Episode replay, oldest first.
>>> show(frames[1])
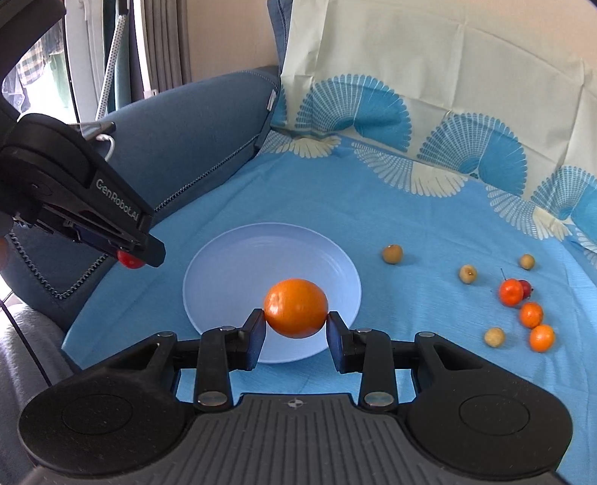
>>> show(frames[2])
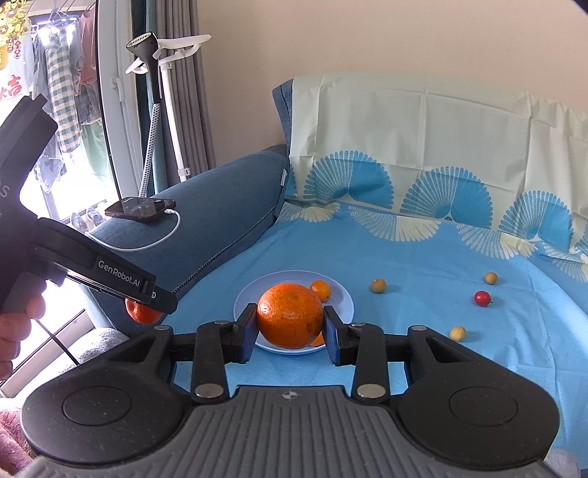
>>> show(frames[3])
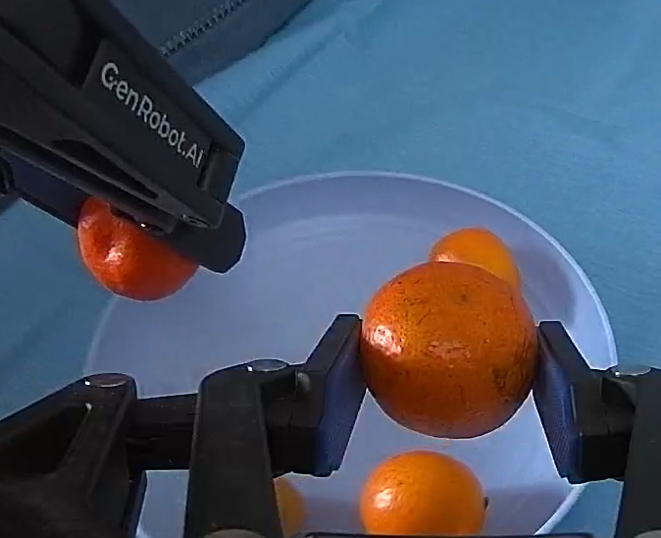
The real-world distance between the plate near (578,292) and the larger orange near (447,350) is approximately 16 cm.
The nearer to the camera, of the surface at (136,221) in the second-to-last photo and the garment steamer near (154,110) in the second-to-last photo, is the surface at (136,221) in the second-to-last photo.
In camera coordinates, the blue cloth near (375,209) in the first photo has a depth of 45 cm.
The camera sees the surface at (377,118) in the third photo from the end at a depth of 55 cm.
